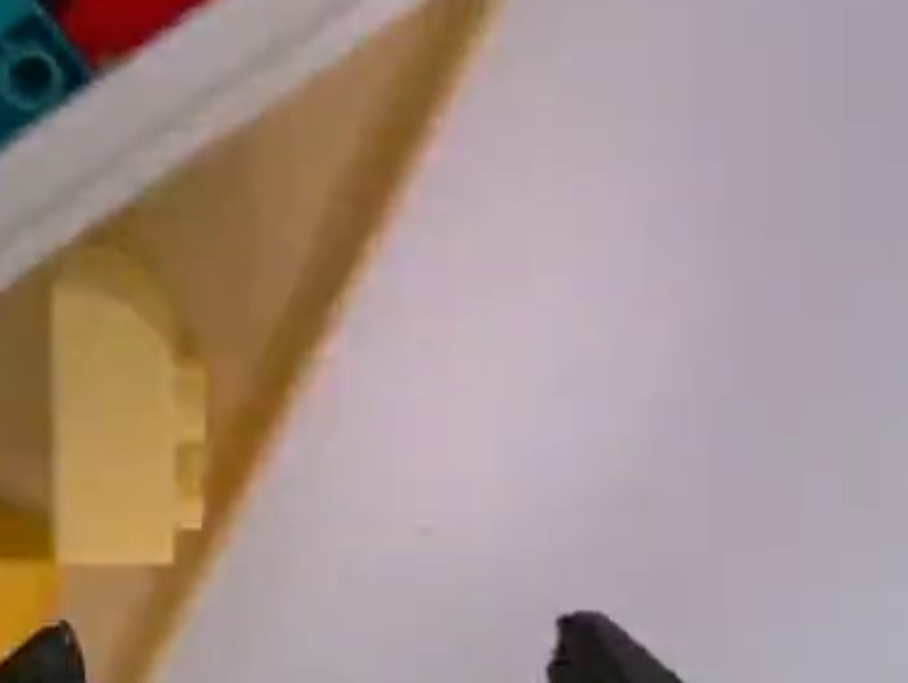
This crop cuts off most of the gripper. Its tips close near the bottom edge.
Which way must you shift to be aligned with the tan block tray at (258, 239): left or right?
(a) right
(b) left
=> (b)
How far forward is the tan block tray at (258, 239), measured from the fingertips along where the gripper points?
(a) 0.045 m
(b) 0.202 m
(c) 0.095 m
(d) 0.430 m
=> (c)
